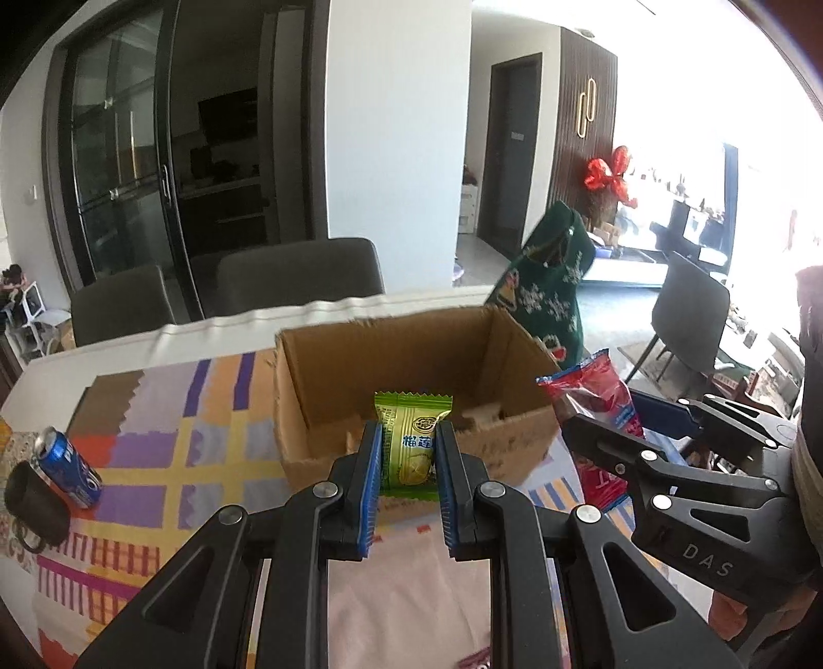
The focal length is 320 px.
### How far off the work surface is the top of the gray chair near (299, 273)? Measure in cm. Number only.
9.7

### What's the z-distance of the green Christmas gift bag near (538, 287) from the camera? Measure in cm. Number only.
37.6

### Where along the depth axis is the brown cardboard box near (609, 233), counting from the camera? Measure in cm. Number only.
214.8

